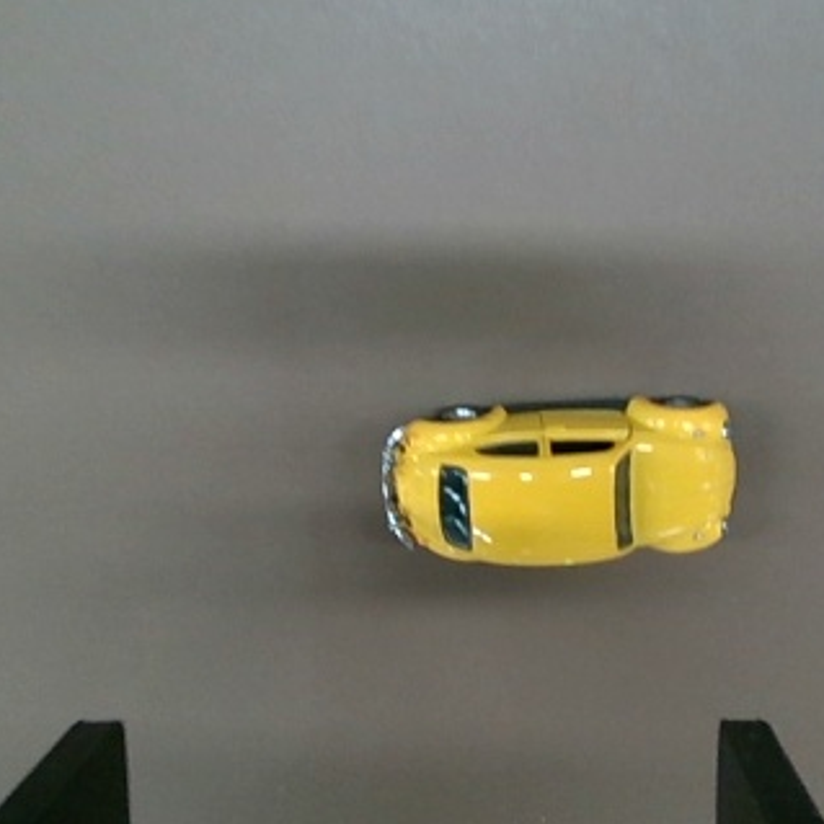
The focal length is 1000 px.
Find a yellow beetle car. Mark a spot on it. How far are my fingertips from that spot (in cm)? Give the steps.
Where the fingertips would meet: at (425, 738), depth: about 16.4 cm
Yellow beetle car: at (551, 479), depth: about 29.0 cm
Ahead = object depth - fingertip depth = 29.0 - 16.4 = 12.6 cm
Right of the fingertips: about 2.9 cm
Down from the fingertips: about -2.8 cm
Straight-line distance = sqrt(ahead^2 + right^2 + down^2) = sqrt(12.6^2 + 2.9^2 + (-2.8)^2) = 13.2 cm
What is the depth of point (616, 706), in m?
0.35
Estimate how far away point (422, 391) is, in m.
0.32
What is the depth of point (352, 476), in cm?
32.5
